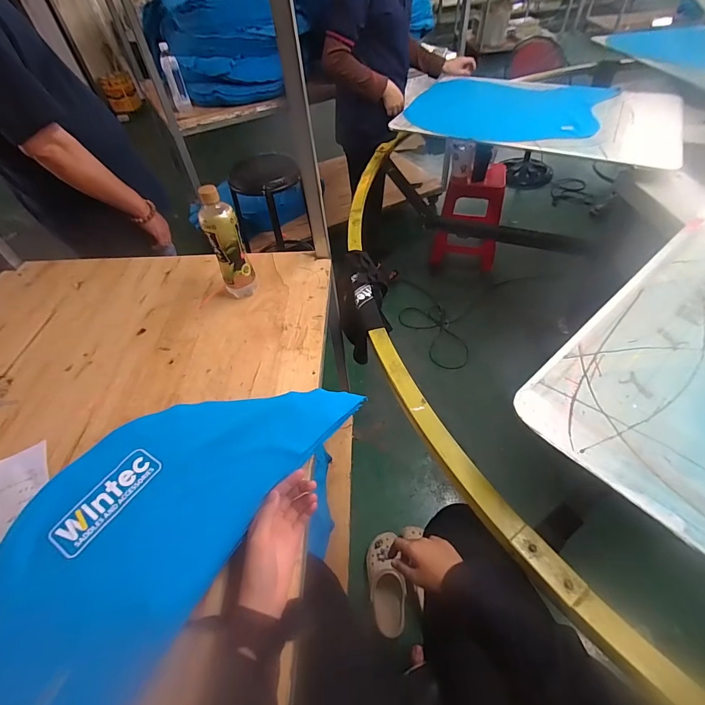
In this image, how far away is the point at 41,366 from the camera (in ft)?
2.234

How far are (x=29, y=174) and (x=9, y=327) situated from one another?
0.433 meters

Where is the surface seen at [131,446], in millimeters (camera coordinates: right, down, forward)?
(-287, 122, 480)

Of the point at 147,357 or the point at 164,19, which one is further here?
the point at 164,19

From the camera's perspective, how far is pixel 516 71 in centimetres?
212.7

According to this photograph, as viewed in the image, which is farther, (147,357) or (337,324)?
(337,324)

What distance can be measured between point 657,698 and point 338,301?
899 mm

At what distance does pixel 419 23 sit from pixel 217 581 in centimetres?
212.7

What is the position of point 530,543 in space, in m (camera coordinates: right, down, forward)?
(0.267, 0.287, 0.551)

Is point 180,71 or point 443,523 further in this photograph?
point 180,71

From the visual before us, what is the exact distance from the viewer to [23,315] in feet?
2.488

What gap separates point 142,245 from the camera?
4.096ft

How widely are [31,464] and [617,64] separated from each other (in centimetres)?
282.6

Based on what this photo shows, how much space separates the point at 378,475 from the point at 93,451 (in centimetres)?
108.6

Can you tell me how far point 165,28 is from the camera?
1.505 meters

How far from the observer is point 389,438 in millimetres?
1470

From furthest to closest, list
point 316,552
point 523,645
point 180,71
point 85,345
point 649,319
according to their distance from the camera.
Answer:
point 180,71 > point 316,552 > point 85,345 > point 649,319 > point 523,645

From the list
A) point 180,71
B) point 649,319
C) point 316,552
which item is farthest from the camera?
point 180,71

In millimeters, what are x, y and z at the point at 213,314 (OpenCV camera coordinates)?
(-282, -76, 744)

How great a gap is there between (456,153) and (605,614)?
69.50 inches

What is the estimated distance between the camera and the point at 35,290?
2.675 feet

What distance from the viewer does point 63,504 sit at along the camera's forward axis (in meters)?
0.437

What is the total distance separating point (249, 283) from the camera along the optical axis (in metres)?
0.761
